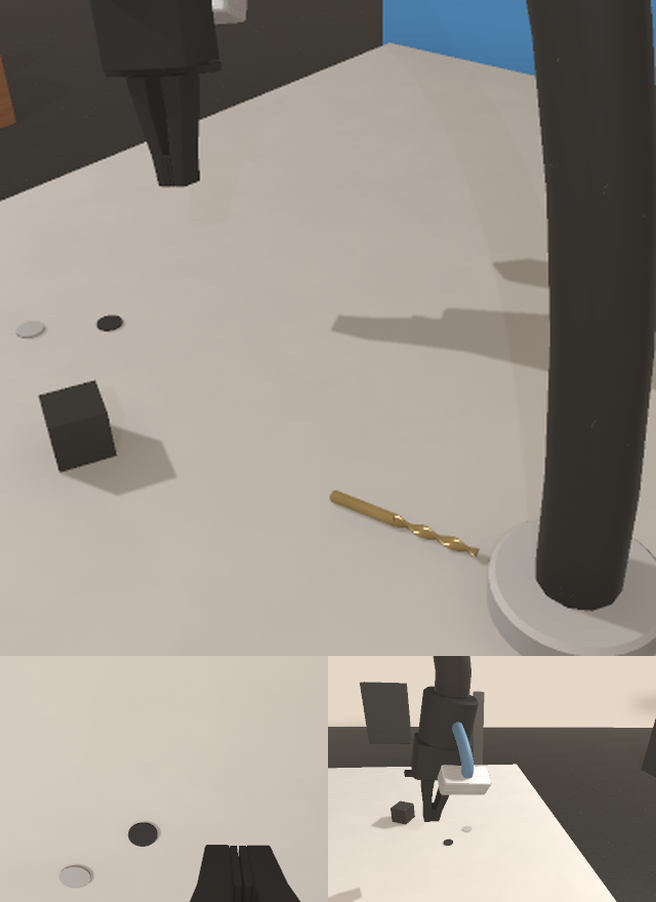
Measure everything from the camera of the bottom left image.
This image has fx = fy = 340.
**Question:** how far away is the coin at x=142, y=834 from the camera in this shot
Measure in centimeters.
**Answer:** around 23.4 centimeters

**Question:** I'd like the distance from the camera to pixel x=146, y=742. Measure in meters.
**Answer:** around 0.204 meters

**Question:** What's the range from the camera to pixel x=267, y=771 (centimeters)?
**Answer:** around 21.6 centimeters

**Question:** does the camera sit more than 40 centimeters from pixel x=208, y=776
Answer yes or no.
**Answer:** no

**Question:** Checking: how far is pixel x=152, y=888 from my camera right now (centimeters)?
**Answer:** around 26.2 centimeters

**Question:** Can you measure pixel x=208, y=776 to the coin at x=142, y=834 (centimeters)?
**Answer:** around 6.0 centimeters

